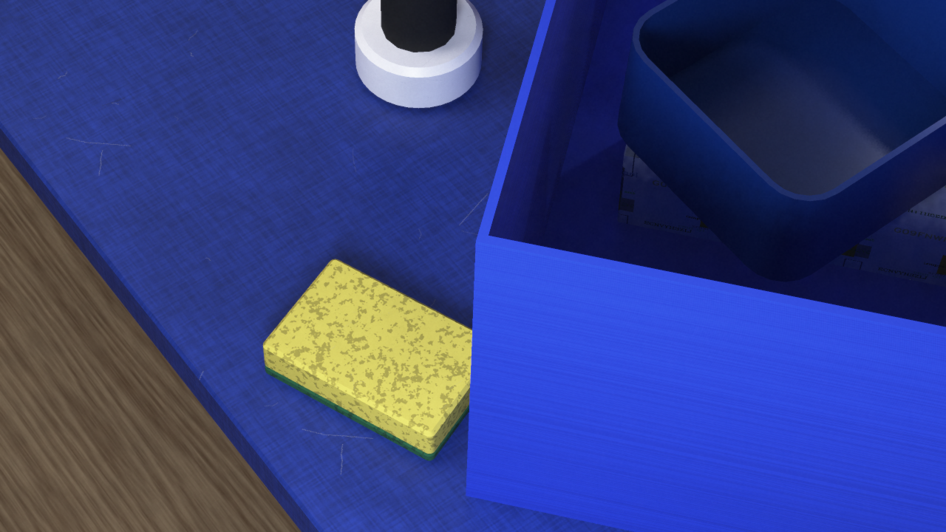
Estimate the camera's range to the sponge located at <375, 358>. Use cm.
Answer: From the viewpoint of this photo, the sponge located at <375, 358> is 117 centimetres away.
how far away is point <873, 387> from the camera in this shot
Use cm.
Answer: The camera sees point <873, 387> at a depth of 99 centimetres.
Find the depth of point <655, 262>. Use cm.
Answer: Point <655, 262> has a depth from the camera of 124 centimetres.
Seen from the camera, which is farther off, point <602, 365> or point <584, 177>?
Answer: When point <602, 365> and point <584, 177> are compared by camera distance, the farther is point <584, 177>.
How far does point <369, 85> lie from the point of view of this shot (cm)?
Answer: Point <369, 85> is at a depth of 130 centimetres.
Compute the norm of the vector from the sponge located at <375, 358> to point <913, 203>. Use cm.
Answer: In the real scene, the sponge located at <375, 358> and point <913, 203> are separated by 29 centimetres, point to point.
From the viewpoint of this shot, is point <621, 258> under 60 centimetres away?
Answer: no
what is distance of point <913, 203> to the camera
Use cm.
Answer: In this image, the depth of point <913, 203> is roughly 116 centimetres.
